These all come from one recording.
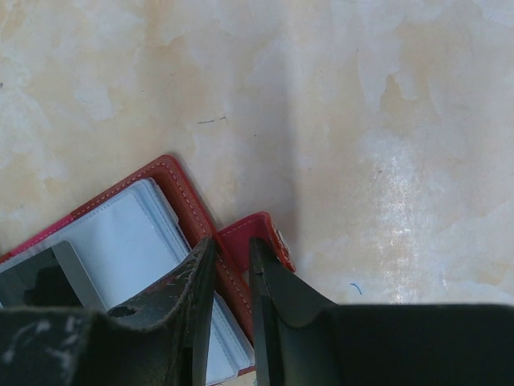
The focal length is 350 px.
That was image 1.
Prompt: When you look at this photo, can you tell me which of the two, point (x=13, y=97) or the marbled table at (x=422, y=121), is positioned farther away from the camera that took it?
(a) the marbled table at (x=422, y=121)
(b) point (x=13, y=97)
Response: b

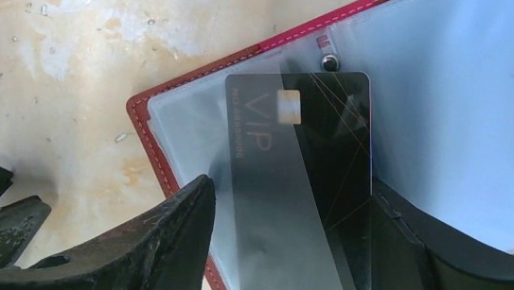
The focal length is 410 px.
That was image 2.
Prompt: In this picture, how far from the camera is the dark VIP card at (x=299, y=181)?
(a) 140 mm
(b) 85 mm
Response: a

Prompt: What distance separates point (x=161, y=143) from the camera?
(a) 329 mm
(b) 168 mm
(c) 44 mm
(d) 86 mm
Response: b

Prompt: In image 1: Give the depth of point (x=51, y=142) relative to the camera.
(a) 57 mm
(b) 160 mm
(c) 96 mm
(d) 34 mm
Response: b

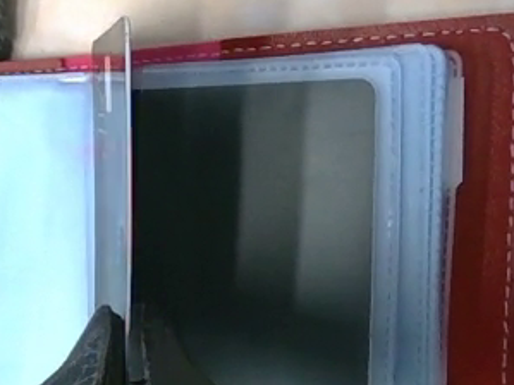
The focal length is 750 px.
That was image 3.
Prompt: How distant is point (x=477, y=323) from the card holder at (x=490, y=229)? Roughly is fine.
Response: 16 mm

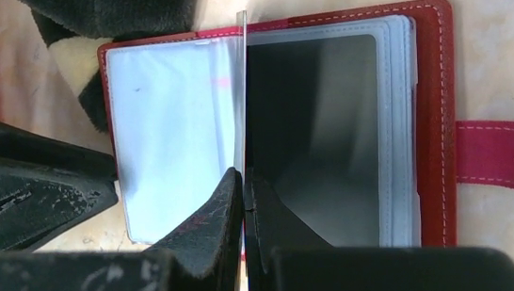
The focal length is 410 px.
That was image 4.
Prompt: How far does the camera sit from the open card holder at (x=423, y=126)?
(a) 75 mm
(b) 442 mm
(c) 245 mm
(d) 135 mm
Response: d

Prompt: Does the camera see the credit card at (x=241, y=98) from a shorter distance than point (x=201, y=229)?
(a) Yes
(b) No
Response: b

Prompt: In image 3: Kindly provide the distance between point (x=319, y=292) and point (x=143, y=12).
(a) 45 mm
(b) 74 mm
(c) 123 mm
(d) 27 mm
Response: b

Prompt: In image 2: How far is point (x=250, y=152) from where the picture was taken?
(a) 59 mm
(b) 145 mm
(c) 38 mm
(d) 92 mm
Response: b

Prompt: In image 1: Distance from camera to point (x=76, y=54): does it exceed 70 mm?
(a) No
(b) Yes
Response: b

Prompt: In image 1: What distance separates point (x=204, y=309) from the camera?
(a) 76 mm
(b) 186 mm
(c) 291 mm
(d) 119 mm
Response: d

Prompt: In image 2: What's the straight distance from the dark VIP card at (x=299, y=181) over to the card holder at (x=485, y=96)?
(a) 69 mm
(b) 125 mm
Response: a

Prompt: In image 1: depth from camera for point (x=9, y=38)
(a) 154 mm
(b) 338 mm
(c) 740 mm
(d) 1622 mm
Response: a

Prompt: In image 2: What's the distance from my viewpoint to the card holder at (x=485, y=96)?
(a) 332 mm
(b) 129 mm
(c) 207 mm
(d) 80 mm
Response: b

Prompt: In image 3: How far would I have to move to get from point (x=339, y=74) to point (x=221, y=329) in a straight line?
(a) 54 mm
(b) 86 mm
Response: a

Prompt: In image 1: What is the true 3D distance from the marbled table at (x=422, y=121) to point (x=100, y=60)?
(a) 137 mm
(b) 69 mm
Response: a

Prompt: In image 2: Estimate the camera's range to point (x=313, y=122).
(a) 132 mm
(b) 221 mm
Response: a

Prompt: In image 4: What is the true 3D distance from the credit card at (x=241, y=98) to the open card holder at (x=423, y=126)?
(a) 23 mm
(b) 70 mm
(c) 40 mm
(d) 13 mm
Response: b

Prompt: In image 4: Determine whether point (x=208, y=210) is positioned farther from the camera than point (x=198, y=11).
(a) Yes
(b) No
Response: b

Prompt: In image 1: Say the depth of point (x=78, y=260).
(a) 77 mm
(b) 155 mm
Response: b

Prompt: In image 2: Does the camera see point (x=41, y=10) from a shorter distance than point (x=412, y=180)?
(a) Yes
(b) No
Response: b

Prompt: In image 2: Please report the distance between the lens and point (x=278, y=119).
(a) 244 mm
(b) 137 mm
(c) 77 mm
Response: b

